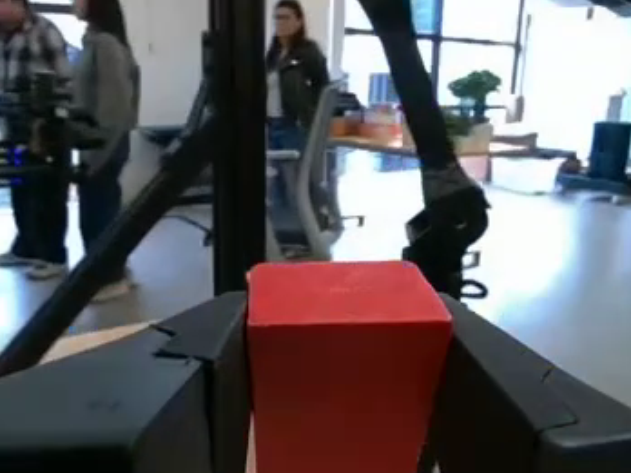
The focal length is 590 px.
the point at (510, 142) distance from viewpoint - 4.87 m
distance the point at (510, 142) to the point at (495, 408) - 5.10 m
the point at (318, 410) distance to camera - 0.10 m
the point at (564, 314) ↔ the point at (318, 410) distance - 2.95 m
